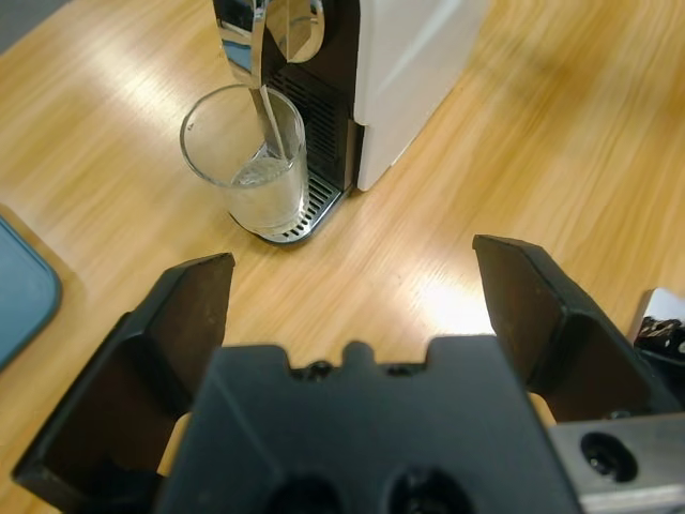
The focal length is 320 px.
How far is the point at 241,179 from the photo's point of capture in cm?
26.9

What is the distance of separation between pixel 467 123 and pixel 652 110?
232 mm

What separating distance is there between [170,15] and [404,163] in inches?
12.31

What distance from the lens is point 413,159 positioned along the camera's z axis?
1.049 ft

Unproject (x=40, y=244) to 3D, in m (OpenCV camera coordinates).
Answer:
(-0.270, -0.029, 0.272)

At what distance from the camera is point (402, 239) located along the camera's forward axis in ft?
0.97

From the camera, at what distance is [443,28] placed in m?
0.21

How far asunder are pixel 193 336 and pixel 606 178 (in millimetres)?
411

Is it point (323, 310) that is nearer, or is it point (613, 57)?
point (323, 310)

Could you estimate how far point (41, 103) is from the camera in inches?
12.16

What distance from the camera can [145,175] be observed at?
0.30 metres

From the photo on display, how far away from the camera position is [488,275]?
11.1cm

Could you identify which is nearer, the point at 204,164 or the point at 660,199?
the point at 204,164

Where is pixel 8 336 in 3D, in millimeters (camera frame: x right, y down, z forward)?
(-276, 48, 248)

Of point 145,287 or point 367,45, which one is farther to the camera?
point 145,287

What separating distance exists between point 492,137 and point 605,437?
34.9cm

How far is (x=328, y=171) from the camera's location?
0.27 m

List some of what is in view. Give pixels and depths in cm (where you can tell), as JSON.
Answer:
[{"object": "chrome spout", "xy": [262, 44], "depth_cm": 14.4}, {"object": "coffee", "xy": [262, 177]}]
